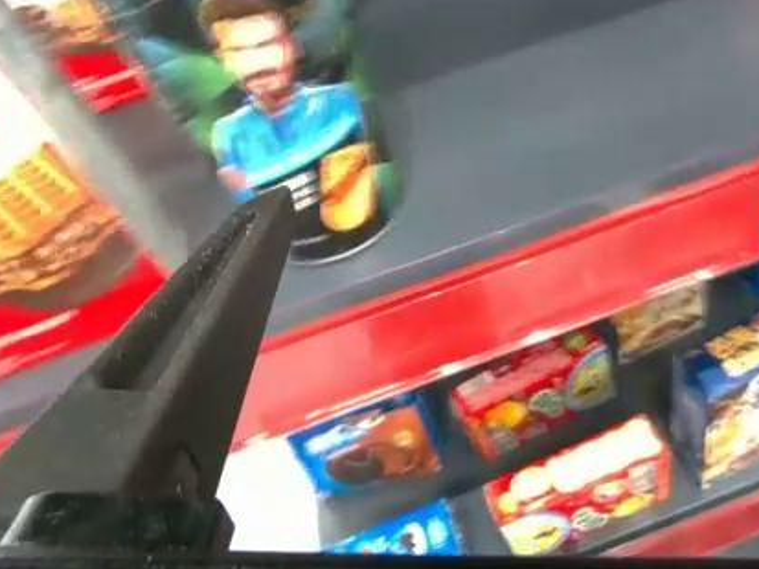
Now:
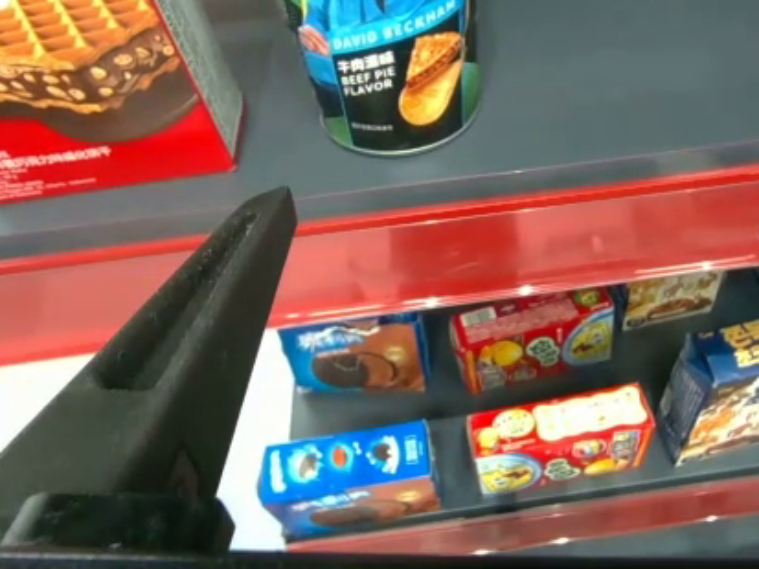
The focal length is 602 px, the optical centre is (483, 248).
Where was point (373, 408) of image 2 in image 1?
[394, 497]
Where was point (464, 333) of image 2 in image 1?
[465, 403]
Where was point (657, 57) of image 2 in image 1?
[556, 117]
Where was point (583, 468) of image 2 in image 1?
[611, 512]
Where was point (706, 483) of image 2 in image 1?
[732, 501]
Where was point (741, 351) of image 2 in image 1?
[728, 361]
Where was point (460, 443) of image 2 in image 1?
[483, 514]
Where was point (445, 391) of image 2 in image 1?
[461, 465]
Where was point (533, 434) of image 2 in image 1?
[552, 489]
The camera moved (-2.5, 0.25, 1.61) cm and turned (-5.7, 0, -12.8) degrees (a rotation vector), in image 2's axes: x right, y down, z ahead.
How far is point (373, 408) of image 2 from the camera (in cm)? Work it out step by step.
In image 1: (394, 497)
Lens distortion: small
Corrected for the turn = (394, 497) rotated by (5.7, 0, 12.8) degrees = (352, 405)
Parallax in x = 352 - 373 = -21 px
Pixels from centre = 352 - 483 = -131 px
Depth = (focal length * move right - pixels from centre * move ahead) / parallax = (602 * (-2.5) - (-131) * 1.61) / (-21) = (-1505 - (-210.91)) / (-21) = -1294.09 / (-21) = 61.6 cm
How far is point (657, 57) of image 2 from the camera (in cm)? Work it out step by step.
In image 1: (556, 117)
Lens distortion: small
Corrected for the turn = (556, 117) rotated by (5.7, 0, 12.8) degrees = (593, 73)
Parallax in x = 593 - 657 = -64 px
Pixels from centre = 593 - 483 = 110 px
Depth = (focal length * move right - pixels from centre * move ahead) / parallax = (602 * (-2.5) - 110 * 1.61) / (-64) = (-1505 - 177.1) / (-64) = -1682.1 / (-64) = 26.3 cm
